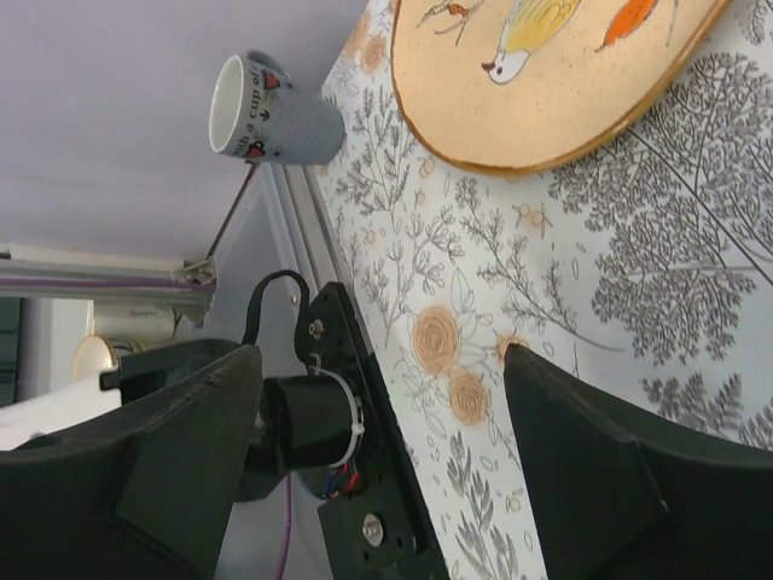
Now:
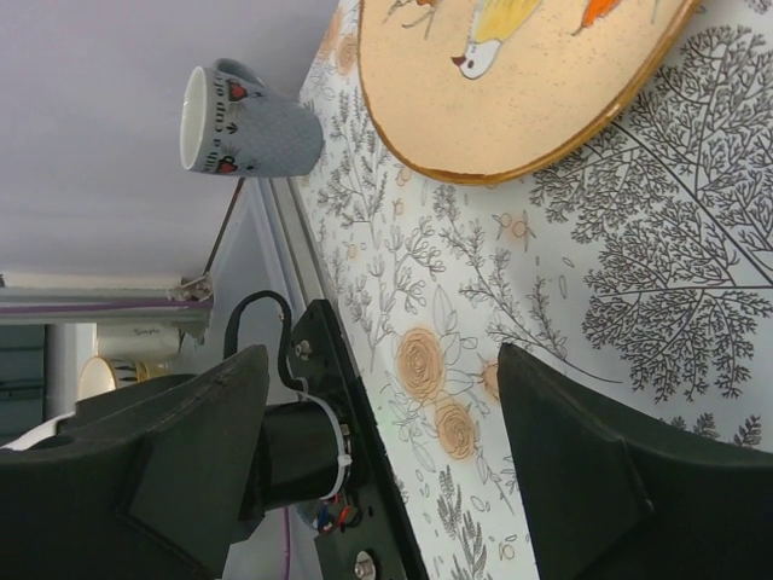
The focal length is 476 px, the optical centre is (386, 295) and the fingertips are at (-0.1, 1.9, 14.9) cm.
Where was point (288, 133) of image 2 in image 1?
[314, 124]
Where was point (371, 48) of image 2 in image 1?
[403, 50]
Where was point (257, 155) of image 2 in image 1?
[285, 142]
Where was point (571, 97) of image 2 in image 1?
[593, 104]
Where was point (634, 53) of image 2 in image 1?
[650, 70]
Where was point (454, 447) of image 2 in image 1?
[466, 414]
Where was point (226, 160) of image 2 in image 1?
[256, 145]
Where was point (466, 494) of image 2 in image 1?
[476, 456]
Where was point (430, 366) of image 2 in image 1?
[445, 341]
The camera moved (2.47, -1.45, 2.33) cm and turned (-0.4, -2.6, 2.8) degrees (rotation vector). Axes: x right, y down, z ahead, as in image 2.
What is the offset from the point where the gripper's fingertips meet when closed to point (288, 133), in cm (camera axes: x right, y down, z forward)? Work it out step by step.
In image 1: (314, 124)
Lens distortion: small
Without the rotation = (314, 124) rotated by (0.4, 2.6, -2.8) degrees = (328, 124)
Disparity in x = 328 - 288 = 40 px
Pixels from centre = 328 - 386 = -58 px
Depth = (focal length × move right - pixels from centre × move ahead) / disparity = (476 × 2.47 - (-58) × 2.33) / 40 = (1175.72 - (-135.14)) / 40 = 1310.86 / 40 = 32.8 cm
Right of the camera = (x - centre x) × depth / focal length = (288 - 386) × 32.8 / 476 = -6.8 cm
Down from the camera = (y - centre y) × depth / focal length = (133 - 295) × 32.8 / 476 = -11.2 cm
Offset = (right, down, depth) - fingertips = (-6.8, -11.2, 32.8) - (-0.1, 1.9, 14.9) = (-6.7, -13.1, 17.9) cm
Between the fingers? no
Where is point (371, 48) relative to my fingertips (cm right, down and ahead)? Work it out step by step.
In image 1: (403, 50)
Lens distortion: small
Without the rotation = (403, 50) rotated by (0.4, 2.6, -2.8) degrees = (413, 44)
Disparity in x = 413 - 371 = 42 px
Pixels from centre = 413 - 386 = 27 px
Depth = (focal length × move right - pixels from centre × move ahead) / disparity = (476 × 2.47 - 27 × 2.33) / 42 = (1175.72 - 62.91) / 42 = 1112.81 / 42 = 26.5 cm
Right of the camera = (x - centre x) × depth / focal length = (371 - 386) × 26.5 / 476 = -0.8 cm
Down from the camera = (y - centre y) × depth / focal length = (48 - 295) × 26.5 / 476 = -13.8 cm
Offset = (right, down, depth) - fingertips = (-0.8, -13.8, 26.5) - (-0.1, 1.9, 14.9) = (-0.7, -15.7, 11.6) cm
Between the fingers? no
